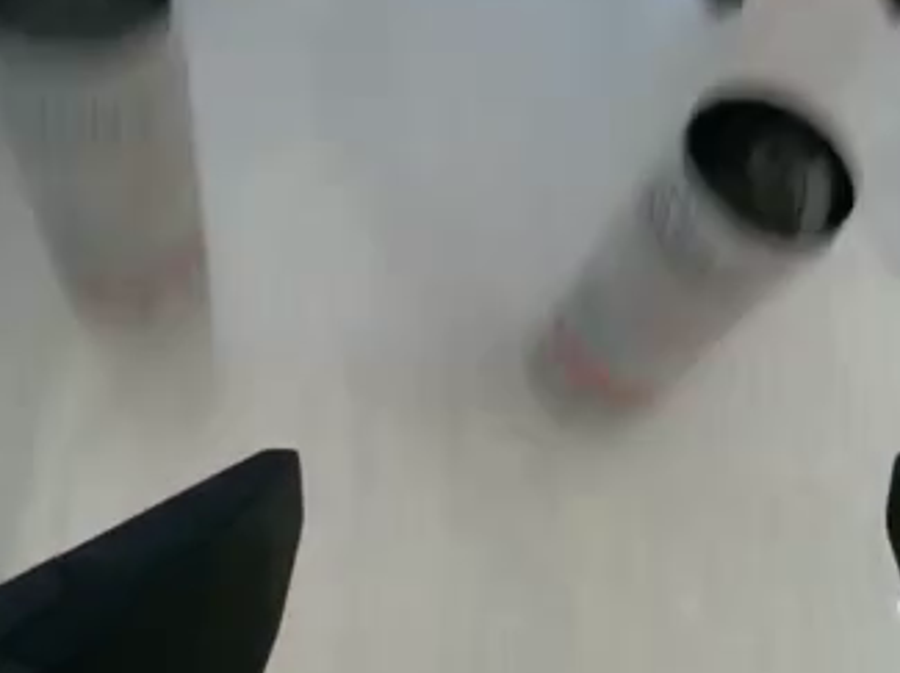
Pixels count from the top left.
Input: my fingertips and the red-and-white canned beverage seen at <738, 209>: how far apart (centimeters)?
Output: 16.5
